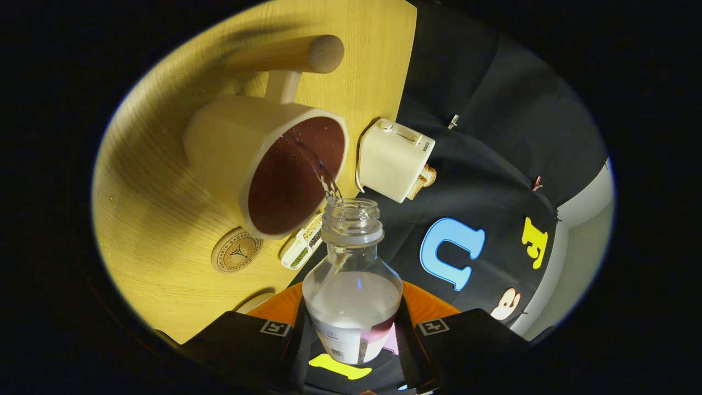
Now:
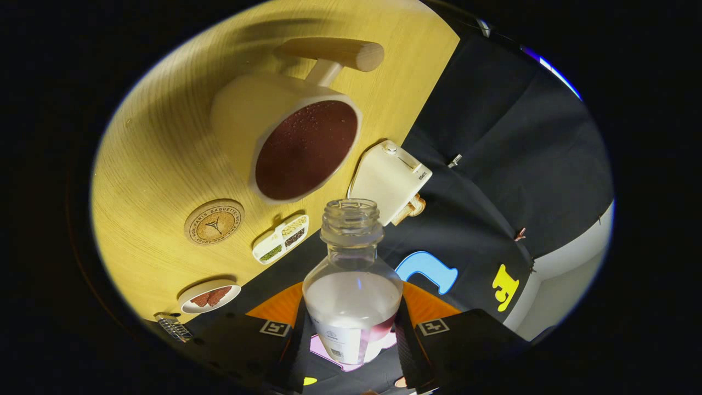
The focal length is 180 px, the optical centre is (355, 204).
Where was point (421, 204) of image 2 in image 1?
[432, 173]
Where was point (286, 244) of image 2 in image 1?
[311, 245]
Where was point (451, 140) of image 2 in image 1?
[443, 103]
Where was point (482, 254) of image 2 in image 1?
[504, 210]
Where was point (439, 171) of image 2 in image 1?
[440, 134]
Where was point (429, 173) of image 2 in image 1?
[432, 142]
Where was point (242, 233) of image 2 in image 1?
[266, 250]
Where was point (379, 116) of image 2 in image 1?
[365, 99]
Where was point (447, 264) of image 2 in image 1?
[472, 226]
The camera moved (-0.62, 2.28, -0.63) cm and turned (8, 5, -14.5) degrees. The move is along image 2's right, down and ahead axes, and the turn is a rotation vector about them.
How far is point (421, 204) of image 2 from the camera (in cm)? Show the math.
In image 1: (432, 173)
Lens distortion: too large to triangulate
Estimated depth ≈ 47.3 cm
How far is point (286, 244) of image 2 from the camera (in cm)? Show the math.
In image 1: (311, 245)
Lens distortion: too large to triangulate
Estimated depth ≈ 36.8 cm
